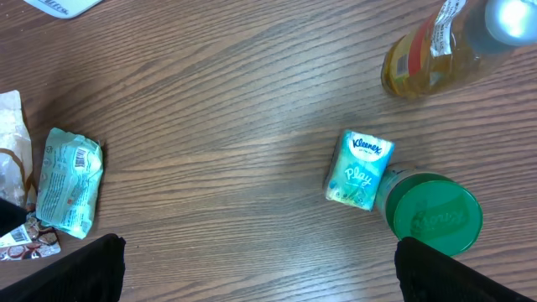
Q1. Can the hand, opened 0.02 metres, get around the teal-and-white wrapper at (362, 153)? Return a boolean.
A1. False

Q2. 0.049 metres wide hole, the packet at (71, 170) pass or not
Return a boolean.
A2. False

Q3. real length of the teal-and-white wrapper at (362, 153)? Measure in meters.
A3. Approx. 0.073 metres.

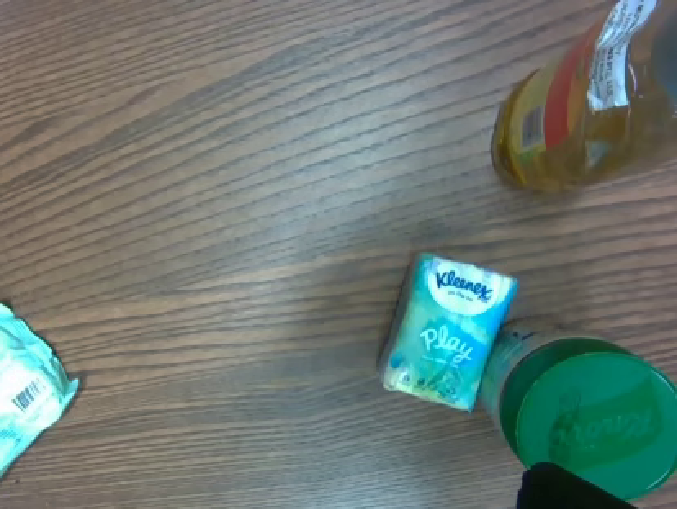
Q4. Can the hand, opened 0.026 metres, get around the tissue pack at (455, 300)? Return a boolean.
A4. False

